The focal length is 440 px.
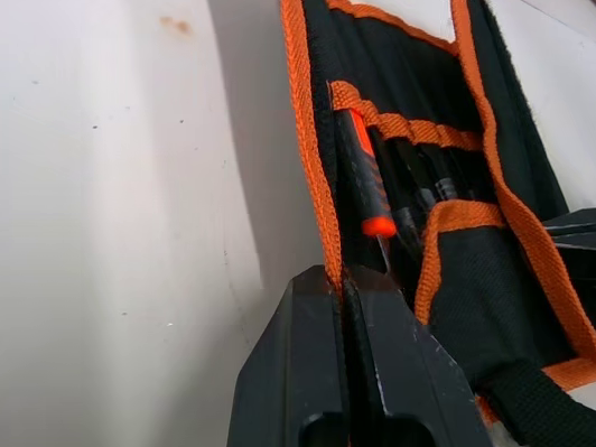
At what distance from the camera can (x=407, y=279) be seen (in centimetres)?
12.5

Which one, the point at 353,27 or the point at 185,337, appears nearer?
the point at 185,337

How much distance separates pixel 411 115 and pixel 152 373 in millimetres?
128

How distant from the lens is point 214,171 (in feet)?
0.389

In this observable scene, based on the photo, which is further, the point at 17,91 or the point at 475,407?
the point at 17,91

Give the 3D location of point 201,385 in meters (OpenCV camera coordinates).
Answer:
(-0.020, 0.034, 0.090)

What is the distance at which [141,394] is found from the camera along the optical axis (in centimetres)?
8.4

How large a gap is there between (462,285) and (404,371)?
0.076 metres

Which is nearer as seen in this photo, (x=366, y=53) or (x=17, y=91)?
(x=17, y=91)

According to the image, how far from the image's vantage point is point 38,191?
3.66 inches

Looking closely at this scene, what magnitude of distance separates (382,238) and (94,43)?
0.095 meters

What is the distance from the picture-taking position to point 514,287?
0.142 metres

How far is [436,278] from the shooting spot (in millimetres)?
125

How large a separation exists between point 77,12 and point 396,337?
120 millimetres

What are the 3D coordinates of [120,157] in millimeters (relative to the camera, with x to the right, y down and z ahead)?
(-43, -16, 107)

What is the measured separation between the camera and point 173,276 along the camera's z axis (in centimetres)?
9.9

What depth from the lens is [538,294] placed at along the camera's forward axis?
5.98 inches

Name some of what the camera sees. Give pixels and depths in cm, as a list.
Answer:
- orange handle (363,175): 11.9 cm
